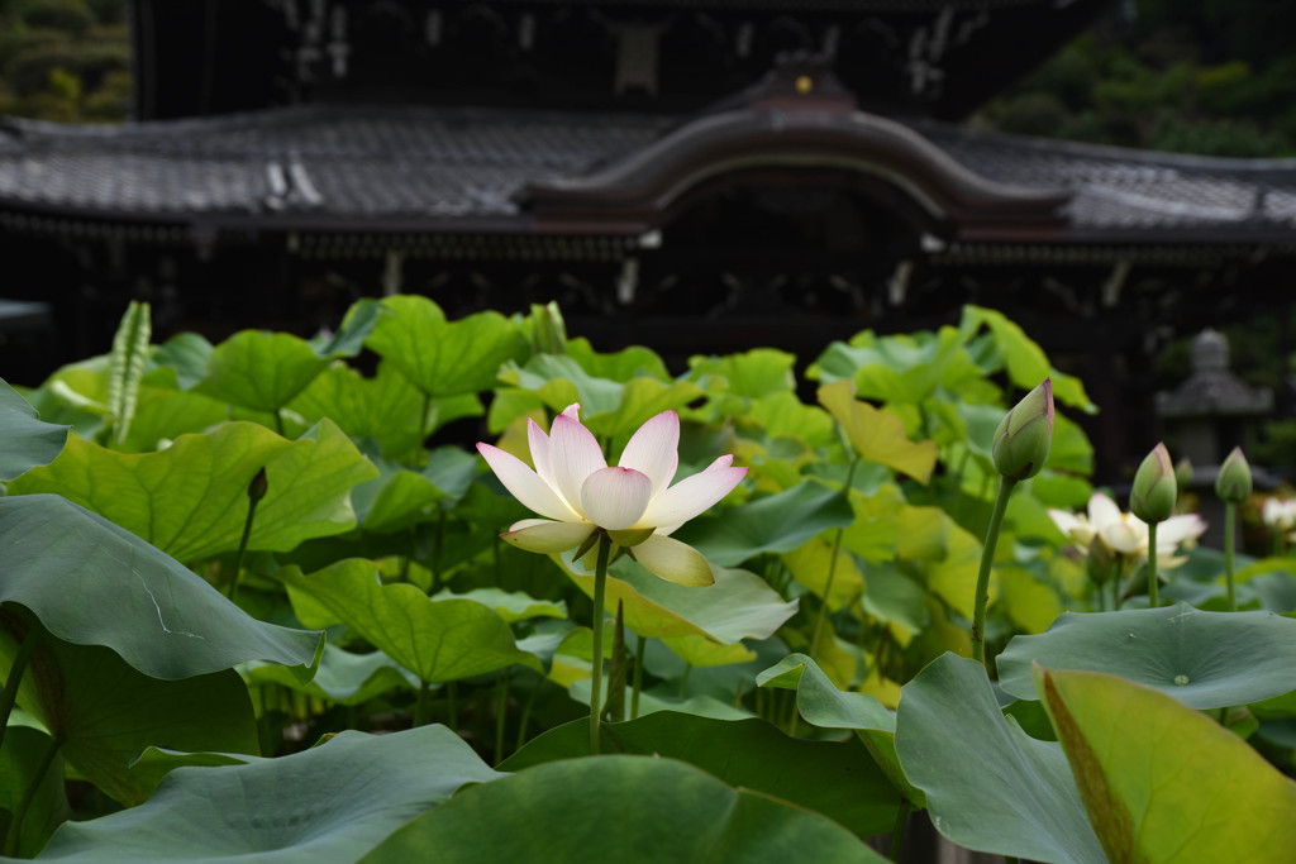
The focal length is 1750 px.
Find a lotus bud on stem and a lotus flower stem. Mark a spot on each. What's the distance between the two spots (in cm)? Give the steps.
Lotus bud on stem: pixel (1014, 469), depth ≈ 146.9 cm
Lotus flower stem: pixel (598, 645), depth ≈ 127.8 cm
Difference across the image ≈ 36.6 cm
Depth difference = 146.9 − 127.8 = 19.1 cm
Total distance = √(difference across the image² + depth difference²) = √(36.6² + 19.1²) = 41.3 cm
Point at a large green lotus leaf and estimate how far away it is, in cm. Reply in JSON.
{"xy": [741, 762], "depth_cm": 137.8}
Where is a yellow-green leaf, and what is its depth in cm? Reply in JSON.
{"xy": [877, 433], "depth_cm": 207.6}
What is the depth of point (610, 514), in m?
1.275
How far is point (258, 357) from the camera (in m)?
2.136
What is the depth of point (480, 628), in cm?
153.1
